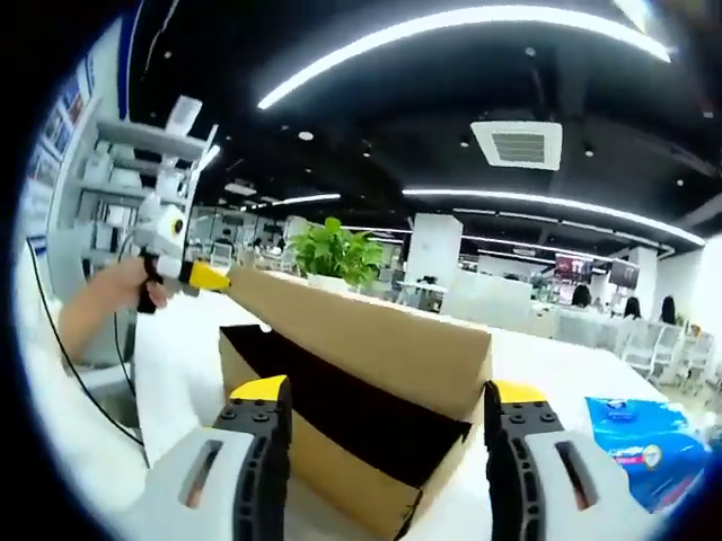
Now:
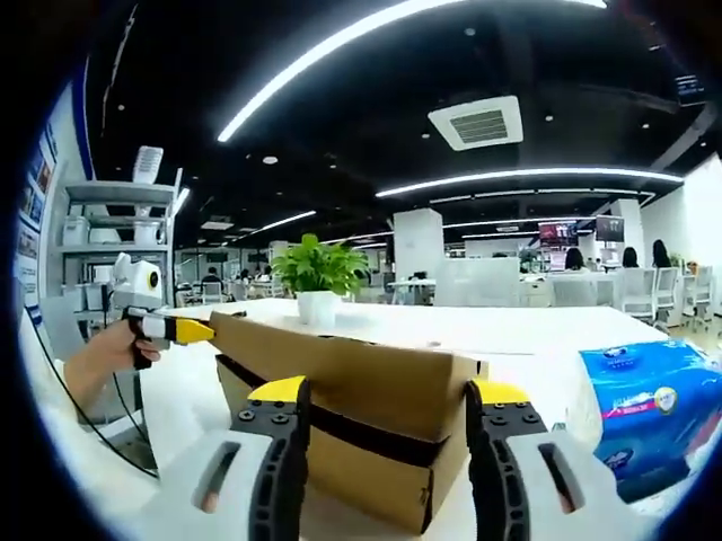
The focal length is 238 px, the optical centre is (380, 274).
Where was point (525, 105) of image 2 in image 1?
[568, 136]
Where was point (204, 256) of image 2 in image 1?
[221, 217]
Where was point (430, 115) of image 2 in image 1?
[473, 125]
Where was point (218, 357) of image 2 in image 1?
[222, 329]
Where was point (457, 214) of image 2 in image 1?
[478, 227]
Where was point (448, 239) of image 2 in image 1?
[464, 250]
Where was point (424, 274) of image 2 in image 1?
[434, 279]
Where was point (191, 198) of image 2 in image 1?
[220, 157]
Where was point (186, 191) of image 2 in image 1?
[217, 148]
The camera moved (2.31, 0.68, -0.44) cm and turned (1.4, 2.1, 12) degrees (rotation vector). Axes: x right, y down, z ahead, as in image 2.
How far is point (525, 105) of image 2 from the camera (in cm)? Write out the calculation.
Same point in image 1: (568, 136)
Lens distortion: too large to triangulate
Depth by eye ≈ 168.9 cm
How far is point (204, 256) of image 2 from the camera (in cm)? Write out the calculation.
Same point in image 1: (221, 217)
Lens distortion: too large to triangulate
Depth by eye ≈ 476.0 cm
